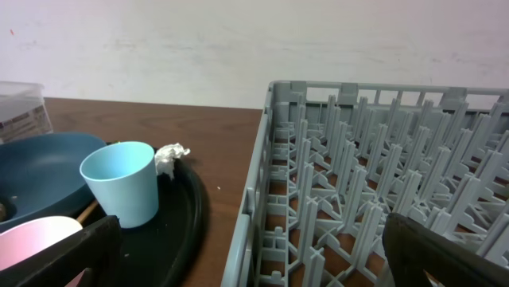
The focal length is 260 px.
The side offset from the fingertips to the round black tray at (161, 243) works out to 10 centimetres to the left.
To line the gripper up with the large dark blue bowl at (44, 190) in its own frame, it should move 30 centimetres to the left and 14 centimetres down.
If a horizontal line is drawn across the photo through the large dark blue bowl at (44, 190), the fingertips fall below it.
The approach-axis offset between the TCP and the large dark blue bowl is 23 centimetres.
